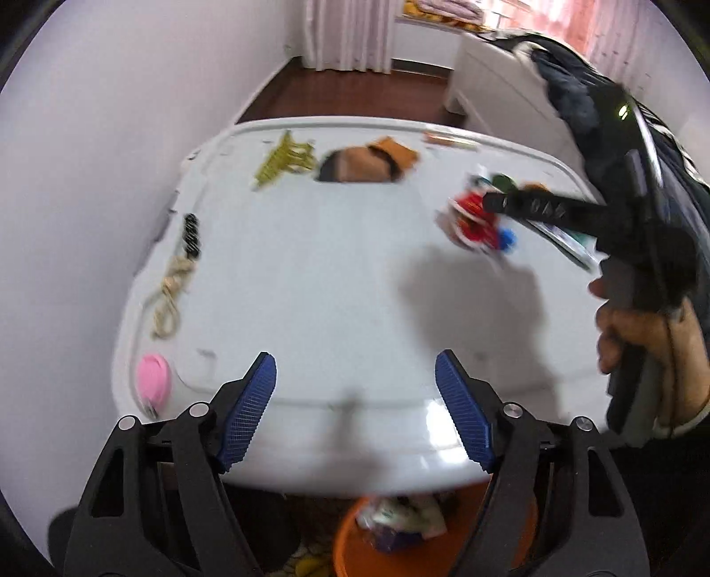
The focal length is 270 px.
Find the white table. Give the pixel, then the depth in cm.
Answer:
(320, 275), 23.3 cm

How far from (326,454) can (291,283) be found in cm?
13.9

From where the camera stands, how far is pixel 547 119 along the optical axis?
46.9cm

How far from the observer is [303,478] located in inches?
6.03

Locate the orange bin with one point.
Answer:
[400,546]

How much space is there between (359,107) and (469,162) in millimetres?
1080

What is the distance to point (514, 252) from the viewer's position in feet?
0.86

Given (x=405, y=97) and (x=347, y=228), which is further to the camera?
(x=405, y=97)

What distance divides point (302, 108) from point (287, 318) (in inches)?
50.96

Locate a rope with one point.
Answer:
(171, 289)

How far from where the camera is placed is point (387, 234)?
26.0cm

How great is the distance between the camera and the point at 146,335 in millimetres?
190

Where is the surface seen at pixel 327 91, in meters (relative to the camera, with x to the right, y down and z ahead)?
(-0.163, -1.092, 1.223)

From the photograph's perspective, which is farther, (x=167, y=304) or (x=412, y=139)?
(x=412, y=139)

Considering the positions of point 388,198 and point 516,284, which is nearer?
point 516,284

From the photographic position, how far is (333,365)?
197 mm

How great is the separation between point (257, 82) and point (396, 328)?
1337 millimetres

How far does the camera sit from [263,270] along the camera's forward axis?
0.23 metres

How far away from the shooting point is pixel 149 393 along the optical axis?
6.29 inches

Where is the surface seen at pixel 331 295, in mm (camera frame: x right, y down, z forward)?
(-21, 6, 224)
